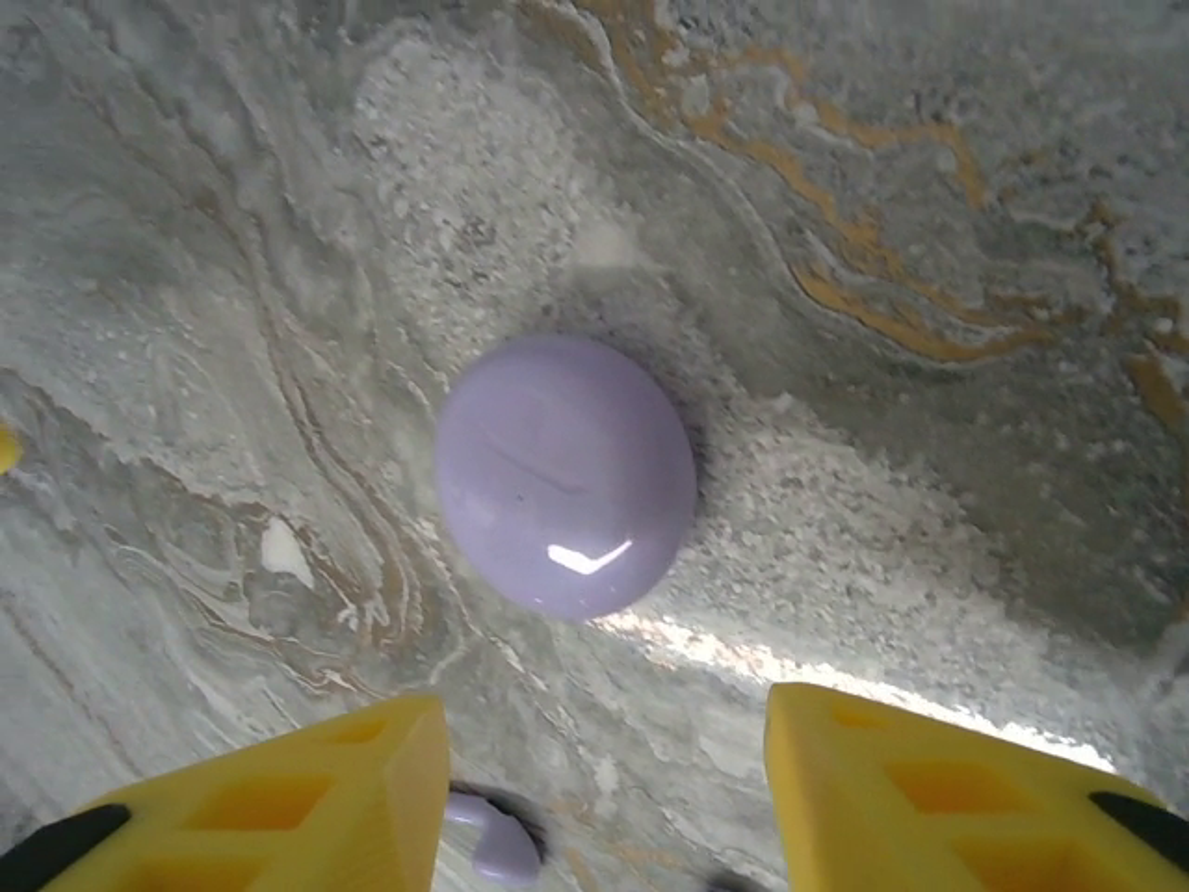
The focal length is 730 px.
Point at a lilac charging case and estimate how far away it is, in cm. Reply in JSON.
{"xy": [567, 474], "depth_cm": 11.3}
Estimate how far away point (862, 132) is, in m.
0.099
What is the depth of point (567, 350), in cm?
11.8
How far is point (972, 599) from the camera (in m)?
0.106
